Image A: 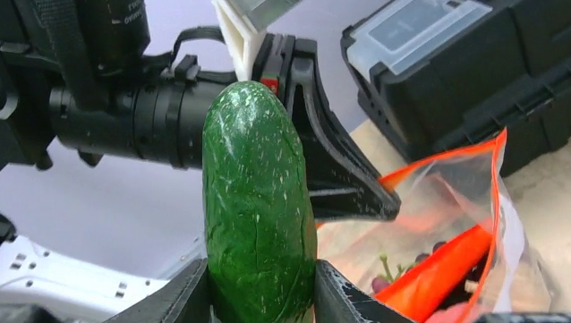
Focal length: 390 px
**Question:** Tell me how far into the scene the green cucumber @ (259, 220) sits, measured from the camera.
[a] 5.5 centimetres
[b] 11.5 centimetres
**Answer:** [b] 11.5 centimetres

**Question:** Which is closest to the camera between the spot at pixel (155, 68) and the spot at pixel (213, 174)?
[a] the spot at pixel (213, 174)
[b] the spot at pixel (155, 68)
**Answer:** [a] the spot at pixel (213, 174)

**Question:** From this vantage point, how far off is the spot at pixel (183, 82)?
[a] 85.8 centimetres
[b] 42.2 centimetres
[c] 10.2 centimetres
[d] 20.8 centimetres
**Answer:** [d] 20.8 centimetres

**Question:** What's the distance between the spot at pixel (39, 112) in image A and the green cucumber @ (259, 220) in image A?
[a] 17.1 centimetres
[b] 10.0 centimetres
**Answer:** [a] 17.1 centimetres

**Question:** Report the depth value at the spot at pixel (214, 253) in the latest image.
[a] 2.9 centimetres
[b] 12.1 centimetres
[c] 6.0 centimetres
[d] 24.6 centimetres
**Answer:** [b] 12.1 centimetres

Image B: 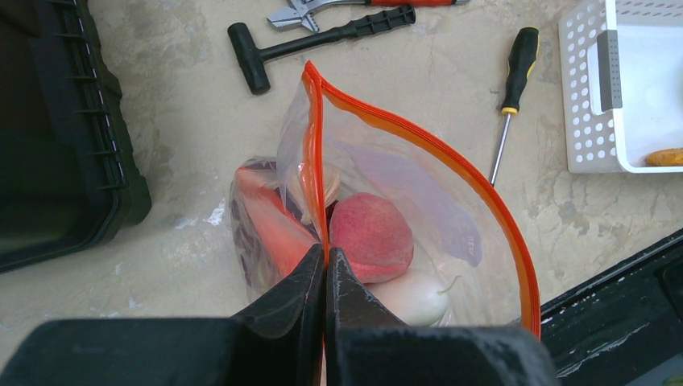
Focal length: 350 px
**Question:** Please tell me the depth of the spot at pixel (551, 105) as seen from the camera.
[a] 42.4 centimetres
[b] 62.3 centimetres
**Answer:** [a] 42.4 centimetres

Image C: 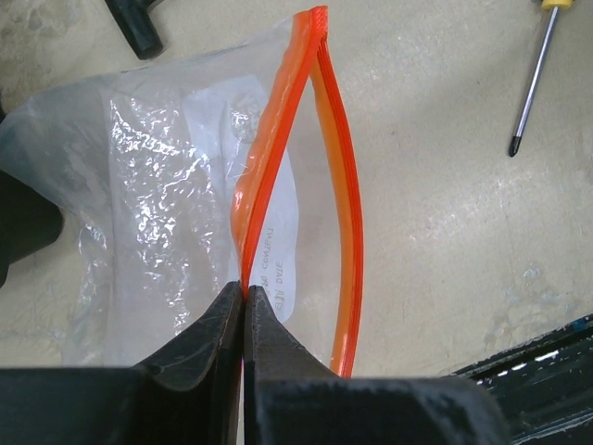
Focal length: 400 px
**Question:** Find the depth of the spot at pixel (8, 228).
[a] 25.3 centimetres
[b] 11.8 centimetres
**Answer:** [a] 25.3 centimetres

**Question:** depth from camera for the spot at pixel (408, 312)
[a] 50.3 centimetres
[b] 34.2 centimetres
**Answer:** [b] 34.2 centimetres

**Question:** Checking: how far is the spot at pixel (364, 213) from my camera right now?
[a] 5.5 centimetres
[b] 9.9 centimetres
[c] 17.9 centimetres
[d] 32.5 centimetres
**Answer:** [d] 32.5 centimetres

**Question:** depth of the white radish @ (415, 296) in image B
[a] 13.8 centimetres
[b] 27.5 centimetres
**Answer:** [b] 27.5 centimetres

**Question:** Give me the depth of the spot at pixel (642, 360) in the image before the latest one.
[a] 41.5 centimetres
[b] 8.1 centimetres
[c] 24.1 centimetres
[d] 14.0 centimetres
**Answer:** [a] 41.5 centimetres

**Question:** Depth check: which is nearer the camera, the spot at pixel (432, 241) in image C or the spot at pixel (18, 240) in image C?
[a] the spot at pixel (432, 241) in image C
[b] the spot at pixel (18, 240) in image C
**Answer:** [b] the spot at pixel (18, 240) in image C

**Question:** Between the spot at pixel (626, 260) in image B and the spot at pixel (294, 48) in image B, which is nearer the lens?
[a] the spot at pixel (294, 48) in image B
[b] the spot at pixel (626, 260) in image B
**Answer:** [a] the spot at pixel (294, 48) in image B

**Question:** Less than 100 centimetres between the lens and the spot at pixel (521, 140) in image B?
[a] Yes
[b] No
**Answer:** [a] Yes

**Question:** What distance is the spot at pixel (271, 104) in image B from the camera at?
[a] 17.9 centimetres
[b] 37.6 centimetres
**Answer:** [b] 37.6 centimetres

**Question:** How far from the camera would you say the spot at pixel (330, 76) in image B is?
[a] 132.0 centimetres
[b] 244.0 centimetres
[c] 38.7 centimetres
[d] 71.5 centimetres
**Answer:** [c] 38.7 centimetres

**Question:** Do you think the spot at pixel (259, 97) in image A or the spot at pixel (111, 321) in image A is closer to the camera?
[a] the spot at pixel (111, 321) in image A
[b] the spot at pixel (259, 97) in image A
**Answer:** [a] the spot at pixel (111, 321) in image A

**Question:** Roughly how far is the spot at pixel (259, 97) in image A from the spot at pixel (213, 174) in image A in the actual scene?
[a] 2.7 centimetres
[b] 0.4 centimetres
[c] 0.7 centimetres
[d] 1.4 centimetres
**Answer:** [a] 2.7 centimetres

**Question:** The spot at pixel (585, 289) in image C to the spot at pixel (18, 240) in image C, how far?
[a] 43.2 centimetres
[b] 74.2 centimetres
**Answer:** [a] 43.2 centimetres

